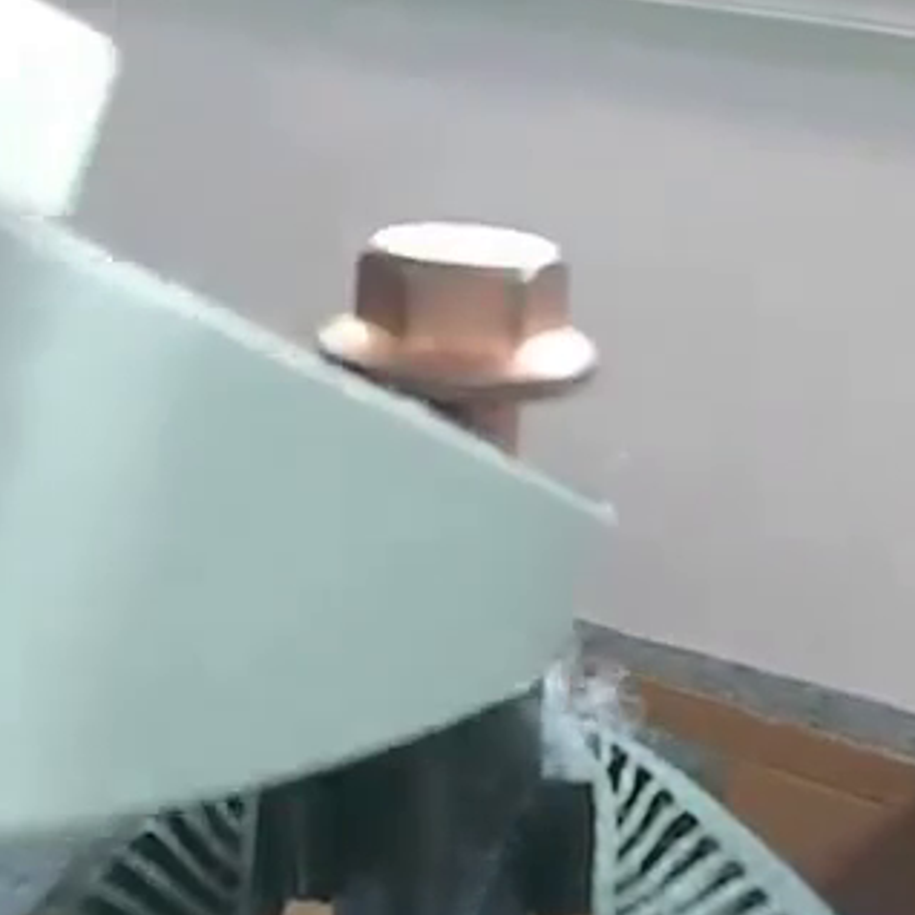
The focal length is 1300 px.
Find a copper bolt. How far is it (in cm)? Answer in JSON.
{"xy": [461, 320], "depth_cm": 8.9}
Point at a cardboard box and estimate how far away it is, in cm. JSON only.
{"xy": [876, 824], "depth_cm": 37.3}
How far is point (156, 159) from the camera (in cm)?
52.4
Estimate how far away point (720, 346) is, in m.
0.446
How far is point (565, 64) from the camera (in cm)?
42.5
